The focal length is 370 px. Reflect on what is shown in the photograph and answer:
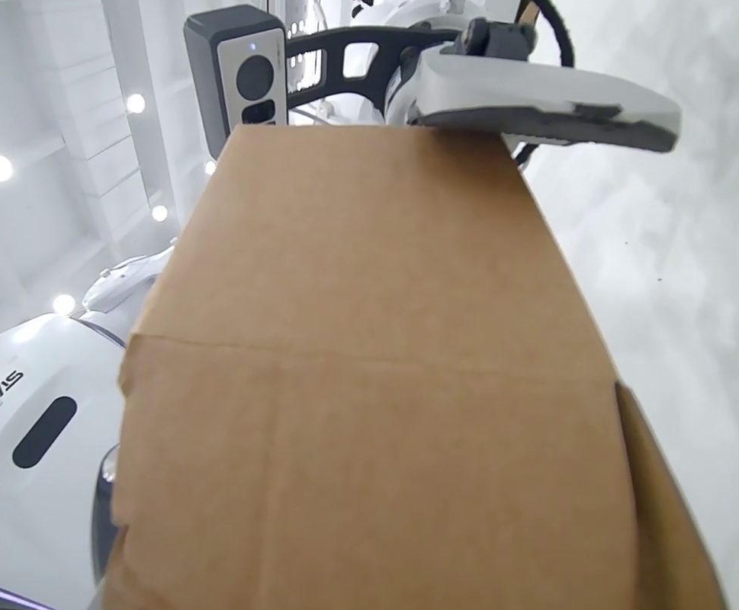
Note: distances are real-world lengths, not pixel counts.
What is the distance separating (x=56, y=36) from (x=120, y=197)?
78.44 inches

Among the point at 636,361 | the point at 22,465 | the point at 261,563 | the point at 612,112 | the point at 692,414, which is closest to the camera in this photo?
the point at 261,563

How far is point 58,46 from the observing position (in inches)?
127.42

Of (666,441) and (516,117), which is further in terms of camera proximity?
(666,441)

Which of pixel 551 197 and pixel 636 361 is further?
pixel 551 197

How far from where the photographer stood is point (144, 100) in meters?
4.372

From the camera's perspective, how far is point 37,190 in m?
3.671

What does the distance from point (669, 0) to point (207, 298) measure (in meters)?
0.335

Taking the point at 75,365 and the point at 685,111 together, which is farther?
the point at 75,365

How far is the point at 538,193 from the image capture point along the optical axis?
39.9 centimetres

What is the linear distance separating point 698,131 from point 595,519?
24.9cm

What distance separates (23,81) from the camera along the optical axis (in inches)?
126.66

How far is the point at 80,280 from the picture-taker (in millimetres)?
4265

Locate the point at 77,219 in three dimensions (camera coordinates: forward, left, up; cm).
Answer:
(423.5, 392.3, 113.6)

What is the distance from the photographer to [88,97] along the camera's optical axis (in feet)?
12.308

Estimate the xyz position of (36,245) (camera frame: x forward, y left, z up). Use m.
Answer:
(3.815, 4.108, 0.714)

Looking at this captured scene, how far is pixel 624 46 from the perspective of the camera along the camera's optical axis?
26.5cm

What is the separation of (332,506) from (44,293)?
5.597 meters

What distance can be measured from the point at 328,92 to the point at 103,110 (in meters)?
5.612

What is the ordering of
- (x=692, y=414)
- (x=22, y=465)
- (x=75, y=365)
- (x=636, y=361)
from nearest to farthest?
(x=692, y=414) → (x=636, y=361) → (x=22, y=465) → (x=75, y=365)

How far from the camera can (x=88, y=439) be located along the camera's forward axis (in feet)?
1.051

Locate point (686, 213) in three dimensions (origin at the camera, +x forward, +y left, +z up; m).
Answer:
(0.211, -0.177, 0.051)

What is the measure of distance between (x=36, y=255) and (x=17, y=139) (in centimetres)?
138.8
